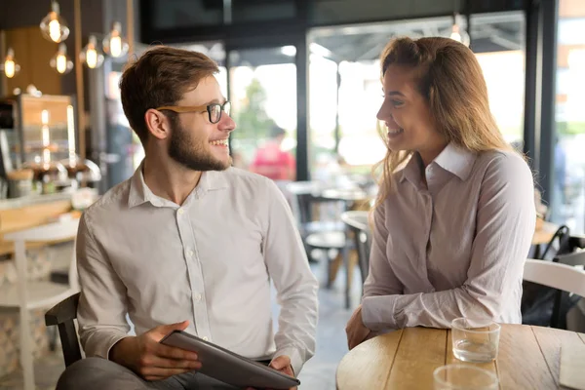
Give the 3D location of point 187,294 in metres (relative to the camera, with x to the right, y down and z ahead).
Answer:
(-0.30, 0.28, 1.60)

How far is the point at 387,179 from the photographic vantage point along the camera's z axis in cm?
190

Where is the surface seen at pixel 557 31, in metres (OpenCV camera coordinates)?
(2.66, -1.64, 5.66)

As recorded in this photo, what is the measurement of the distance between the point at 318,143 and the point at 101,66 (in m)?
3.04

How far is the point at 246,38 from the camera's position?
7000 mm

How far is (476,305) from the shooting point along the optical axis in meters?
1.51

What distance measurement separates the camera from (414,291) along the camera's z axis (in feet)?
5.74

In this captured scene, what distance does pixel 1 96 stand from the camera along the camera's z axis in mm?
8070

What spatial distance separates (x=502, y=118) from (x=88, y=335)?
218 inches

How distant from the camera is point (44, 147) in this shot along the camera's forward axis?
685 centimetres

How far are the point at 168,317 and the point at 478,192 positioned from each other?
3.12 feet

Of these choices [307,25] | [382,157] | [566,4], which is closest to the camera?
[382,157]

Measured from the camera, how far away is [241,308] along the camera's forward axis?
5.41ft

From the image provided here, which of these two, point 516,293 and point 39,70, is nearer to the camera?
point 516,293

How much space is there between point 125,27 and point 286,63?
7.65 feet

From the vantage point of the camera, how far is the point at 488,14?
6066 millimetres

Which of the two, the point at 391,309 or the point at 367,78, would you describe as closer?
the point at 391,309

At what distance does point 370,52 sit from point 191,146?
5506 mm

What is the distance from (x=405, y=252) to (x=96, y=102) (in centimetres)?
638

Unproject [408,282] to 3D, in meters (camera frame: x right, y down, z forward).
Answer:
(0.36, 0.27, 1.76)

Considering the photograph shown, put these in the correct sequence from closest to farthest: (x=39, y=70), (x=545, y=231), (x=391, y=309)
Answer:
(x=391, y=309)
(x=545, y=231)
(x=39, y=70)

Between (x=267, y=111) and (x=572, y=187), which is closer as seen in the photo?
(x=572, y=187)

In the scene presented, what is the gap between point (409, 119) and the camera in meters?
1.75
